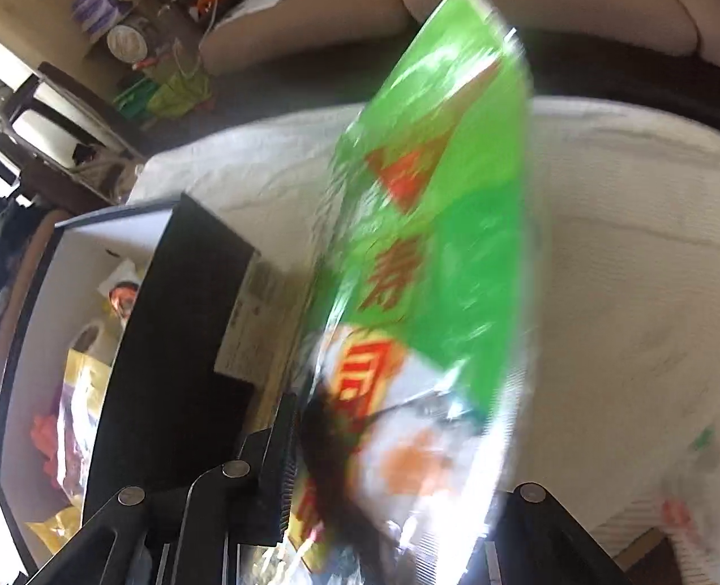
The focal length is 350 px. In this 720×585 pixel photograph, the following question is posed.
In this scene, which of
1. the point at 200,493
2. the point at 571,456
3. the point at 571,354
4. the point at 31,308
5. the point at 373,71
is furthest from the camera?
the point at 373,71

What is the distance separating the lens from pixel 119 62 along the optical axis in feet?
3.55

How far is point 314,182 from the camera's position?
0.28 meters

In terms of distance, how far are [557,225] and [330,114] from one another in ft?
0.72

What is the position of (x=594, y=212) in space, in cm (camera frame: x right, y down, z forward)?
(15.0, -5.2, 18.1)

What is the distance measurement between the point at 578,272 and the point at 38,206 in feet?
3.87

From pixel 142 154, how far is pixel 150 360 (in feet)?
4.22

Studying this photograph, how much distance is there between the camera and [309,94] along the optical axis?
0.80 metres

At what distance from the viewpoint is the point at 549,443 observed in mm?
150

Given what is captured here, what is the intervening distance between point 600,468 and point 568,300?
0.09 m

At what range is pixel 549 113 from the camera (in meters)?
0.20

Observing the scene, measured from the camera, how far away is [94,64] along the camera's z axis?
101.5cm

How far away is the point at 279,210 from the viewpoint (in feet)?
0.93

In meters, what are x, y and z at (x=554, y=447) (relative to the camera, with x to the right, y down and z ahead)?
(0.104, 0.078, 0.148)

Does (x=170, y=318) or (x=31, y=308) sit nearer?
(x=170, y=318)

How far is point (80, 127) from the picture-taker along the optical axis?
104.8cm

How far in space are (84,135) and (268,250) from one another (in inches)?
60.46

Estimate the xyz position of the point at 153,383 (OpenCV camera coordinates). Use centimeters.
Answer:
(-11.0, 4.8, 15.9)

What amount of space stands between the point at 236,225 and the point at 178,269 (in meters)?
0.13

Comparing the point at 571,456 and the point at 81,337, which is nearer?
the point at 571,456

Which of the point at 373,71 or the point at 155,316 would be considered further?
the point at 373,71

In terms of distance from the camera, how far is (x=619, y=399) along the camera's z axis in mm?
142

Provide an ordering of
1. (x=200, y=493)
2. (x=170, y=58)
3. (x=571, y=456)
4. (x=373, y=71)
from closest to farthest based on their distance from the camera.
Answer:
1. (x=200, y=493)
2. (x=571, y=456)
3. (x=373, y=71)
4. (x=170, y=58)
